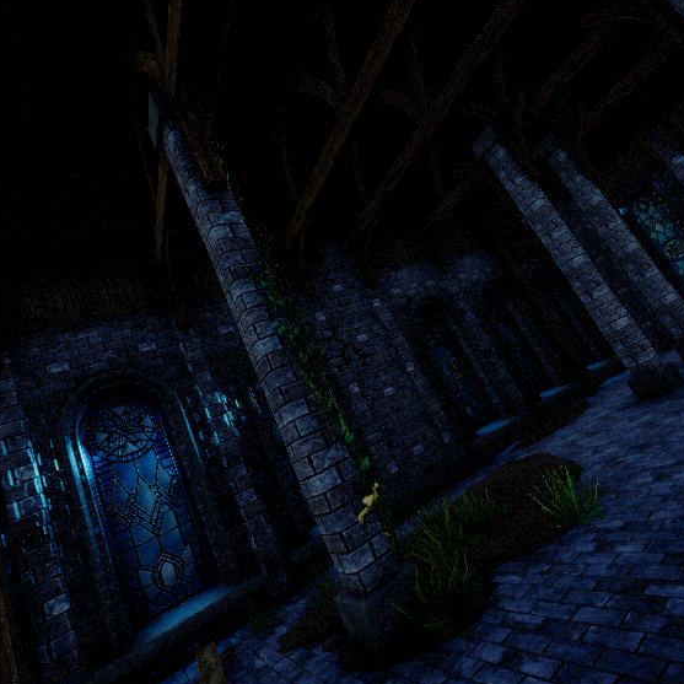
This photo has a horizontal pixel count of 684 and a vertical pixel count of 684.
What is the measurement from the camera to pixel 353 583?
3869 mm

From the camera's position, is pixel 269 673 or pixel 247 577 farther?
pixel 247 577

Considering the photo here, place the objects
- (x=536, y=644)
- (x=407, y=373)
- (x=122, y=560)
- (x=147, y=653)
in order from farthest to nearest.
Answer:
(x=407, y=373)
(x=122, y=560)
(x=147, y=653)
(x=536, y=644)

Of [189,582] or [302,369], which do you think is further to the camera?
[189,582]

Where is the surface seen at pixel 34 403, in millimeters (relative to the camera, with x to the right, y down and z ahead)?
(-5029, 1002, 6495)

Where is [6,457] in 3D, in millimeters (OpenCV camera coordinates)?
(-5066, 1741, 6004)

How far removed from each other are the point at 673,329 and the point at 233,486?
1136cm

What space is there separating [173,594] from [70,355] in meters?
4.44

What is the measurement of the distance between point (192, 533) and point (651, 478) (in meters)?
6.92

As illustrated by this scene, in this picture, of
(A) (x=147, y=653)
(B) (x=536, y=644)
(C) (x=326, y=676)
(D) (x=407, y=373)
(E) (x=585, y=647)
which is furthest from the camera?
(D) (x=407, y=373)

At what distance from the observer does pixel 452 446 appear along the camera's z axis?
31.5 feet

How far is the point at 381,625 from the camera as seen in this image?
11.7 feet

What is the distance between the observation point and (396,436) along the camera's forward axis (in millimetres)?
9125

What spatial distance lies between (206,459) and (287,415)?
379 centimetres

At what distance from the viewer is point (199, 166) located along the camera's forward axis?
4.92 metres

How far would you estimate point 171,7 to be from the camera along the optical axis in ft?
14.4

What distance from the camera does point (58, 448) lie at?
20.9ft

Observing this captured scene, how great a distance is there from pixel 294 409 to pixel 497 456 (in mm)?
7615

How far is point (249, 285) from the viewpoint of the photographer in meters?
4.66

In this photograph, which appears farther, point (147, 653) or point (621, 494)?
point (147, 653)

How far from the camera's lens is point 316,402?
4072mm

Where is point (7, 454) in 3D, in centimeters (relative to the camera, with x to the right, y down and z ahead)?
(-506, 171, 602)

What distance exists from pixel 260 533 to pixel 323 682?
3587 millimetres
